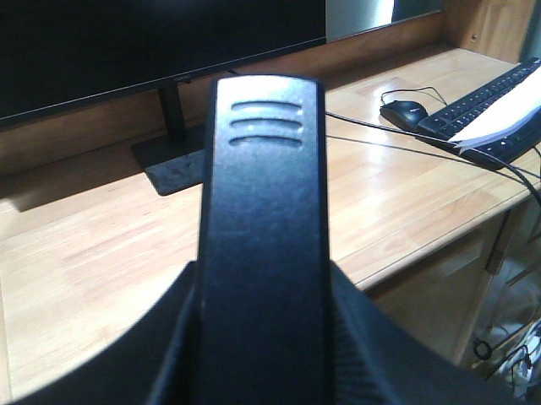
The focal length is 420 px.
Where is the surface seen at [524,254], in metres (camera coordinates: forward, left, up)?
(0.803, -0.507, -0.136)

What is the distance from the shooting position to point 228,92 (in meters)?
0.117

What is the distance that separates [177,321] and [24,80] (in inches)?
21.25

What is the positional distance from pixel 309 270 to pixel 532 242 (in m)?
0.862

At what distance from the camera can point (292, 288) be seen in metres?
0.096

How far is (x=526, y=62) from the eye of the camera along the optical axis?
90.8 cm

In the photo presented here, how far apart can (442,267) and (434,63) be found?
24.24 inches

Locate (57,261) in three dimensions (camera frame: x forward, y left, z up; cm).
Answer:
(54.8, 26.5, -10.3)

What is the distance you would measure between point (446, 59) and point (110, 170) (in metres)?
0.834

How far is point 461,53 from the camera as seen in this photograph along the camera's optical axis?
1060 millimetres

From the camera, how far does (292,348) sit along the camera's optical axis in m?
0.090

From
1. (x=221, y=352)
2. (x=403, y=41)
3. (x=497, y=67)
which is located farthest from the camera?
(x=403, y=41)

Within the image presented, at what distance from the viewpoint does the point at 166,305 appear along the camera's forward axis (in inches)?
3.72

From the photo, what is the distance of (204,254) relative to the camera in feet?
0.323

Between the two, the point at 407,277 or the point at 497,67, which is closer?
the point at 407,277

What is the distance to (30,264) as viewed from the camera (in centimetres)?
54.6

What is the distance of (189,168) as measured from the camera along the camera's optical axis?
2.296 feet

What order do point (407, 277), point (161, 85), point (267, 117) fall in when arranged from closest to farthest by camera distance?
point (267, 117) → point (407, 277) → point (161, 85)

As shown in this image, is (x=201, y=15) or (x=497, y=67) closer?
(x=201, y=15)

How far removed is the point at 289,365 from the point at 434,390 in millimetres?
33

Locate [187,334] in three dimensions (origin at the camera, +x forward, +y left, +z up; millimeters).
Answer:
(92, 16, -33)

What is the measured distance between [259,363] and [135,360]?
0.028 m

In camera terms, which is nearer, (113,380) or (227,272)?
(113,380)
